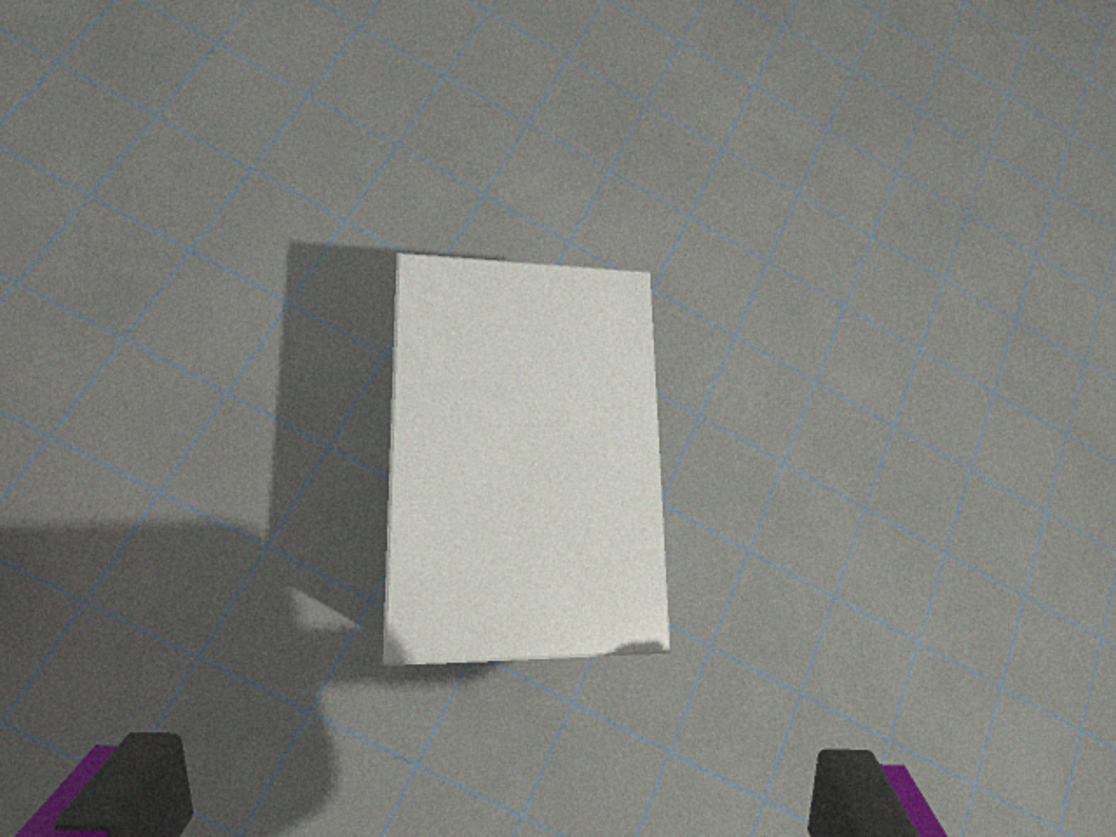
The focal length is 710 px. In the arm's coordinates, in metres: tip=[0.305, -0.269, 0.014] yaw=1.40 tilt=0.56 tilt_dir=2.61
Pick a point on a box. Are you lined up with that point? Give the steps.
Box: at (523, 464)
Going straight down, the gripper lands at: (456, 695)
Error right in the picture: about 0.008 m
Error up in the picture: about 0.059 m
Picture right, in the arm's axes = (cos(yaw), sin(yaw)) = (cos(1.40), sin(1.40)) = (0.170, 0.985)
Picture up, in the arm's axes = (-sin(yaw), cos(yaw)) = (-0.985, 0.170)
Move = error right * picture right + error up * picture up = 0.008 * (0.170, 0.985) + 0.059 * (-0.985, 0.170) = (-0.057, 0.018) m
Target = tip + move = (0.305, -0.269) + (-0.057, 0.018) = (0.248, -0.251) m
Length of the move = sqrt((-0.057)^2 + 0.018^2) = 0.060 m
Lined up (within 0.02 m)? 0.060 >= 0.02, so no
